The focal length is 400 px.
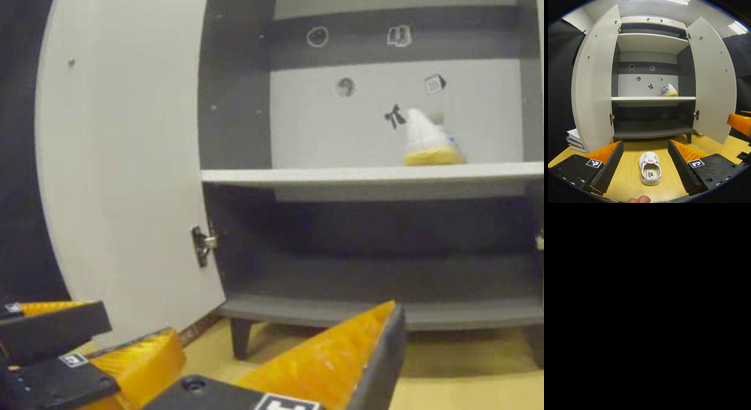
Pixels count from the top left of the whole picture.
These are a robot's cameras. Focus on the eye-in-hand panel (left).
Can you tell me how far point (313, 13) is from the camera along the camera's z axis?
2.339 ft

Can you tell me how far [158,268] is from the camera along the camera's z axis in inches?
18.58

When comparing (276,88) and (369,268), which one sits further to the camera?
(276,88)

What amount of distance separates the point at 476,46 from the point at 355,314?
0.556m

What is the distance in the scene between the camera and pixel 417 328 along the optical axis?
1.392ft

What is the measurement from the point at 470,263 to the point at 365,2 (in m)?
0.588

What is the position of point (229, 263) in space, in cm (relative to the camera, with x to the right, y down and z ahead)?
(-7.3, 10.0, 61.3)

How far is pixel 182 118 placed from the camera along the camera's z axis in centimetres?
52.4

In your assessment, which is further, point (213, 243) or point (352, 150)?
point (352, 150)

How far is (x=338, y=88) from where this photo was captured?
0.717m

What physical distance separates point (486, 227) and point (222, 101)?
52.0 centimetres

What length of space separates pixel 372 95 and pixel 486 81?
0.717 ft

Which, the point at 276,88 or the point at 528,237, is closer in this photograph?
the point at 528,237

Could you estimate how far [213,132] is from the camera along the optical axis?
0.600 meters

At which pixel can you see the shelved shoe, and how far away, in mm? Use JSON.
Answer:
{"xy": [431, 141], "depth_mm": 421}

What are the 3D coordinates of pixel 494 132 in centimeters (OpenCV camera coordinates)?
(38.9, -14.4, 59.6)

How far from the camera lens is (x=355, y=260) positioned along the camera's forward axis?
2.203 feet

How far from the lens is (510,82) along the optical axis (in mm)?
562
